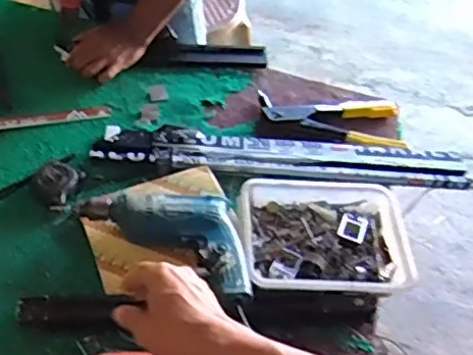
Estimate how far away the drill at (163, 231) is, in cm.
83.0
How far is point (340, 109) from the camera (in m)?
1.05
